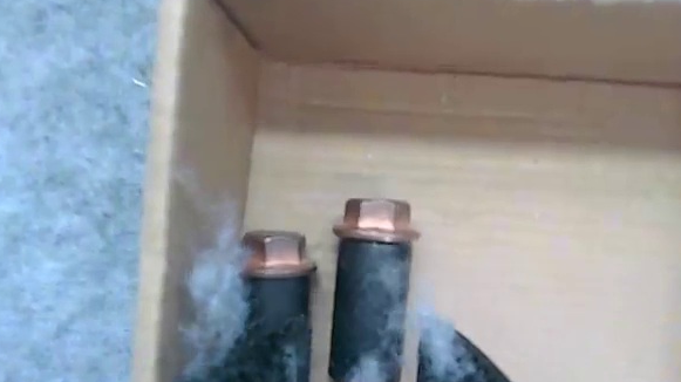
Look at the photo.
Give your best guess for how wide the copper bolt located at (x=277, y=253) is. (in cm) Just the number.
1.3
